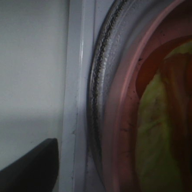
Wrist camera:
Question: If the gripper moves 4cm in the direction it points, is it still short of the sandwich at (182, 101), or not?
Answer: no

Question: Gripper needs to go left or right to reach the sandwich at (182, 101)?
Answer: Hmm, right.

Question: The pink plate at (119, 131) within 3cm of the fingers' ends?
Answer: yes

